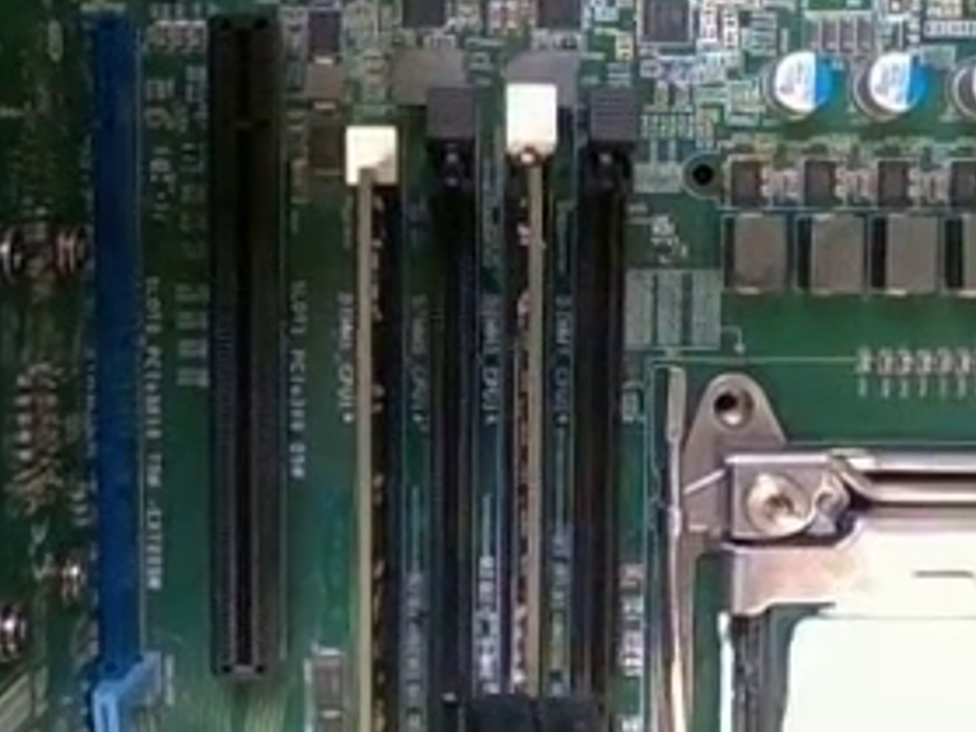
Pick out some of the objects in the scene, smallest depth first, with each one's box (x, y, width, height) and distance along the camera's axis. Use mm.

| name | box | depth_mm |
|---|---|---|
| cylindrical capacitor | [854, 49, 73, 70] | 185 |
| cylindrical capacitor | [763, 49, 77, 70] | 185 |
| black RAM slot | [206, 14, 81, 665] | 191 |

